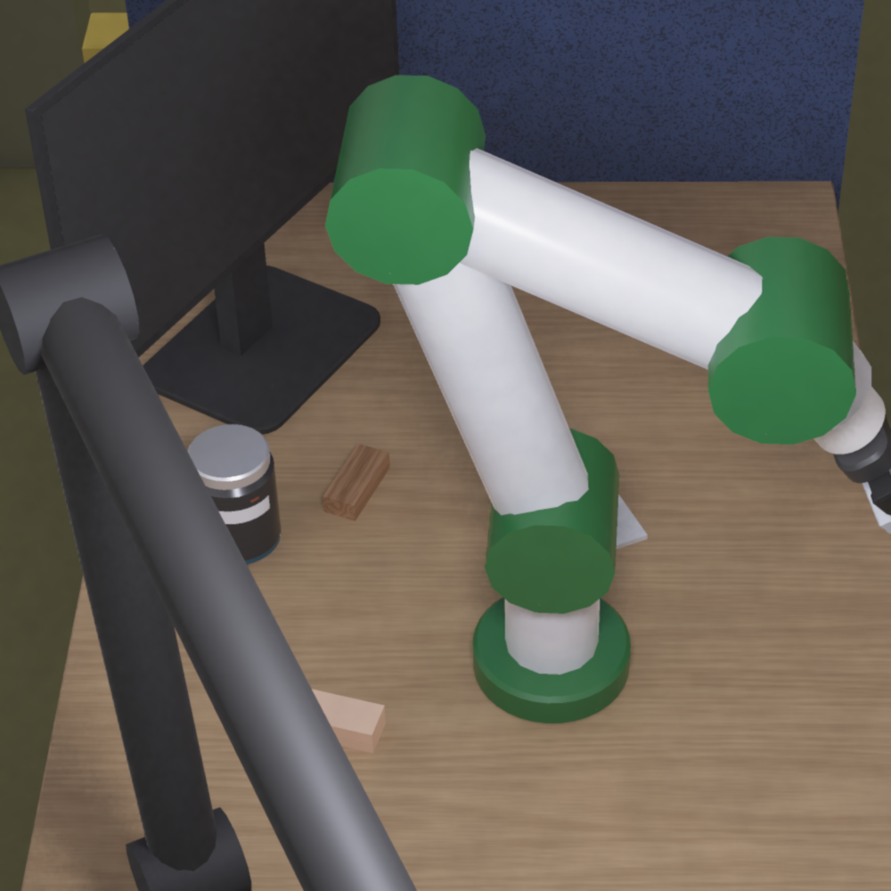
dist the jar at (241, 486) to the monitor at (215, 183) (m) ... 0.30
dist the spot at (519, 115) to the block at (353, 720) (m) ... 0.81
dist the spot at (140, 854) to the spot at (284, 404) (m) ... 0.65
dist the spot at (669, 223) to the spot at (328, 434) (m) ... 0.49
